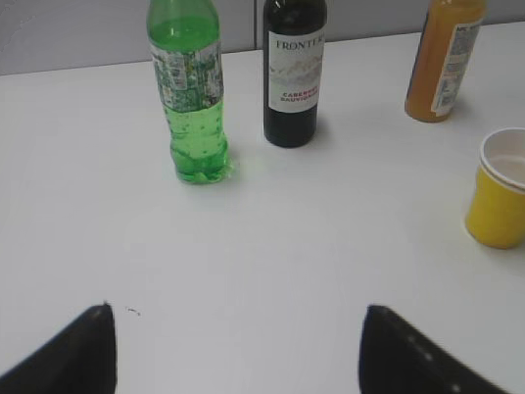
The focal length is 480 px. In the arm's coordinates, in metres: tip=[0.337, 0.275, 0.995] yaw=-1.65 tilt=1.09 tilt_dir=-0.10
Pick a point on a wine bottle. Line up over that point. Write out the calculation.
Wine bottle: pixel (293, 68)
Spot straight below the gripper: below the image
Offset right in the image ≈ 0.064 m
Offset up in the image ≈ 0.355 m
Image right, in the arm's axes = (cos(yaw), sin(yaw)) = (cos(-1.65), sin(-1.65)) = (-0.079, -0.997)
Image up, in the arm's axes = (-sin(yaw), cos(yaw)) = (0.997, -0.079)
Move = offset right · image right + offset up · image up = 0.064 · (-0.079, -0.997) + 0.355 · (0.997, -0.079) = (0.349, -0.092) m
Goal = tip + move = (0.337, 0.275) + (0.349, -0.092) = (0.686, 0.183) m
Distance to move = √(0.349² + (-0.092)²) = 0.361 m
Lined up before moving (within 0.02 m)? 0.361 ≥ 0.02, so no
